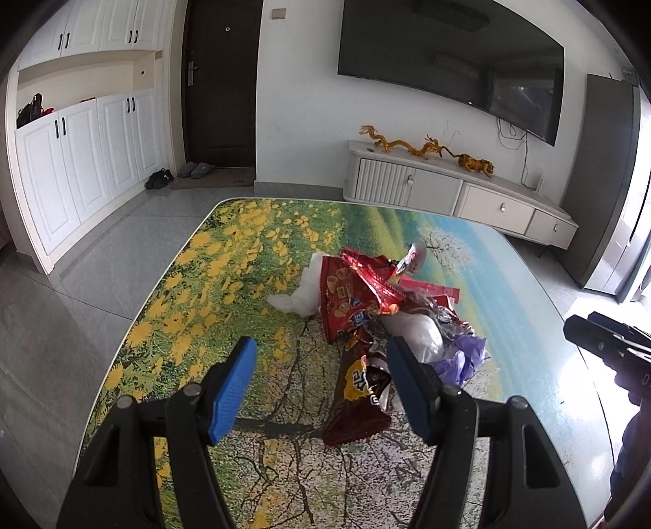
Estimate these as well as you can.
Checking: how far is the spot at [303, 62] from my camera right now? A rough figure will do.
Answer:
105 cm.
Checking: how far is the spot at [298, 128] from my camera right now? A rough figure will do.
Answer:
132 cm.
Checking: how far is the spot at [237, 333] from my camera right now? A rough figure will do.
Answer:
22 cm.
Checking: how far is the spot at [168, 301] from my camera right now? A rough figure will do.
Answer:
24 cm.
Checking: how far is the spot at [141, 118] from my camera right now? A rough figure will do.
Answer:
138 cm.
